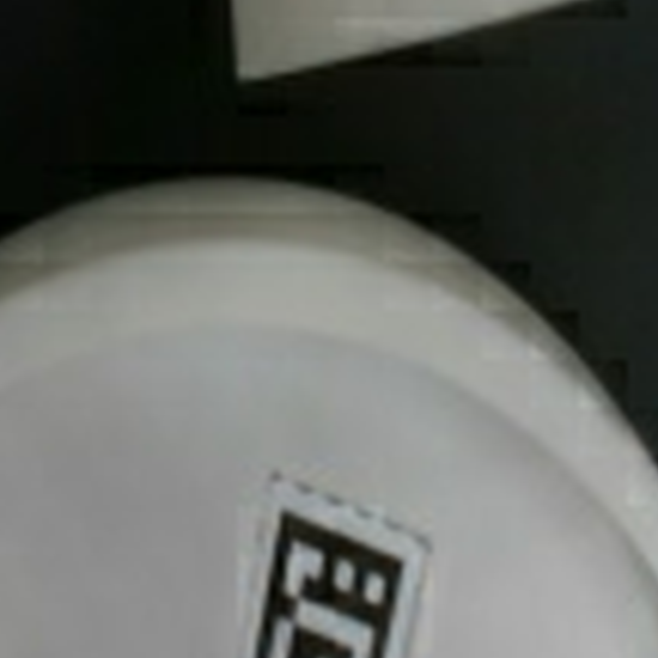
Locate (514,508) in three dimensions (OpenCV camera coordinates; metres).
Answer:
(0.029, 0.016, 0.154)

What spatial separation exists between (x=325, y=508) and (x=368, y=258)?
0.083ft

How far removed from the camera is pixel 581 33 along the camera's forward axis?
0.14 m

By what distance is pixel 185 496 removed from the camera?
146 mm

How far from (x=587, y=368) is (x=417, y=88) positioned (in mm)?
37

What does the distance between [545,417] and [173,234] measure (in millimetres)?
56

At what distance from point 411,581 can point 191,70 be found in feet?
0.19

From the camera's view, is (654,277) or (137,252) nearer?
(137,252)

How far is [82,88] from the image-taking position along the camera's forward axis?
0.441 feet

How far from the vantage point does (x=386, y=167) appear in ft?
0.47

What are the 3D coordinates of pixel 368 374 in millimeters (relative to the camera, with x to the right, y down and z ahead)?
(6, 4, 147)

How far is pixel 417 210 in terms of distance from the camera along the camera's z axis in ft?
0.48

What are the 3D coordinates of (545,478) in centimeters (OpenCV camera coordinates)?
(3.4, 1.3, 15.4)

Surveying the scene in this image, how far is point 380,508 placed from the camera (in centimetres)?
15.1

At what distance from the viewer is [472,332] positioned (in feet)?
0.46

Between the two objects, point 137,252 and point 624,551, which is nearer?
point 137,252

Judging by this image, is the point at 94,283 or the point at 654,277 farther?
the point at 654,277

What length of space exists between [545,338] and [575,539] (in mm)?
22

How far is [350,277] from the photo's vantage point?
13.8 centimetres

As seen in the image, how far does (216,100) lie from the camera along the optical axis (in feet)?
0.45
